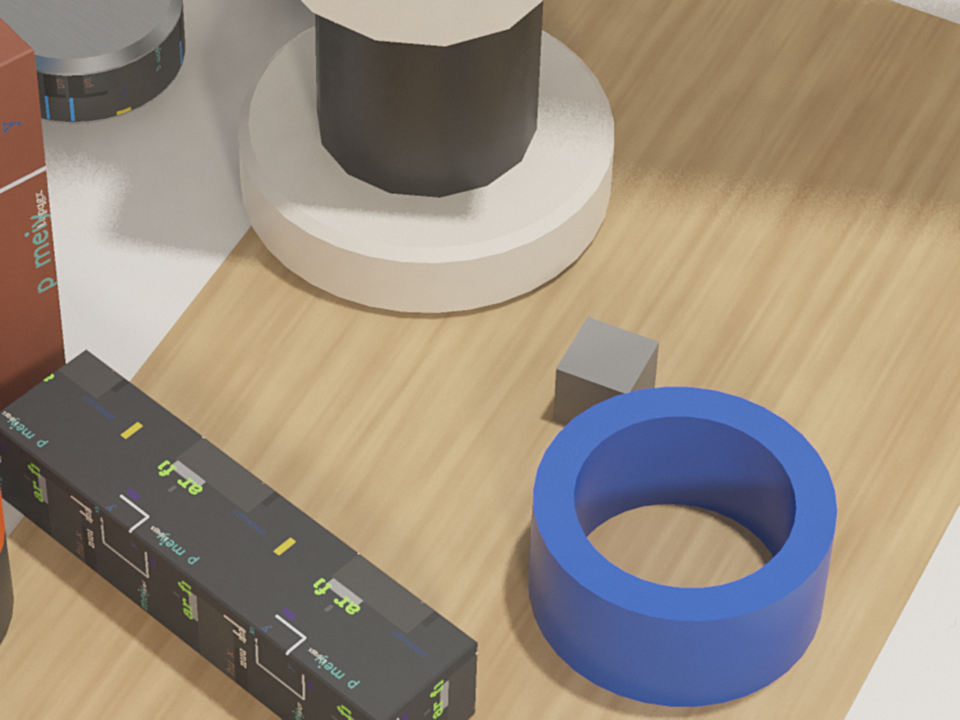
Estimate depth: the block near (x=602, y=368). Reply in plain English.
Answer: Somewhere near 122 cm.
What depth would a depth sensor at the camera report for the surface at (x=675, y=641)? Reply in plain English.
Answer: 112 cm, roughly.
Is the separation between the surface at (x=160, y=345) and the camera under 60 cm? (yes/no)
Answer: no
is the surface at (x=730, y=489) further away than 70 cm from cam
(yes/no)
Answer: yes
The surface at (x=402, y=56) is how far from the block near (x=602, y=368)? Reply in plain English.
Answer: Looks like 13 cm.
Looking at this photo, what's the depth of the surface at (x=441, y=62)? Reply in plain English.
Answer: The depth is 121 cm.
Give me the range from the camera to the surface at (x=486, y=627). Reply in plain English.
Answer: 117 cm from the camera.
